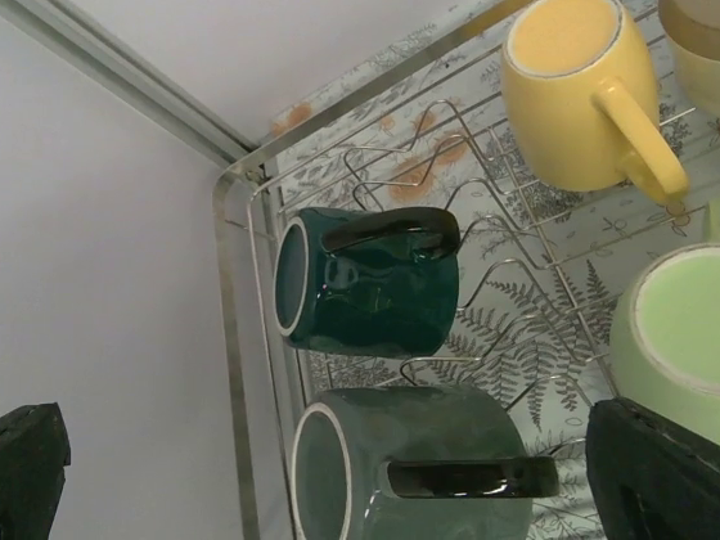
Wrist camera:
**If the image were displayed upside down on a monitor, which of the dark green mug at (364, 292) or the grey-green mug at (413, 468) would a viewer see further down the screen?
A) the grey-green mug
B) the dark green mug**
B

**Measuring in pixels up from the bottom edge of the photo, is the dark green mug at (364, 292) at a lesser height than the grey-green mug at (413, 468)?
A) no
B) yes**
A

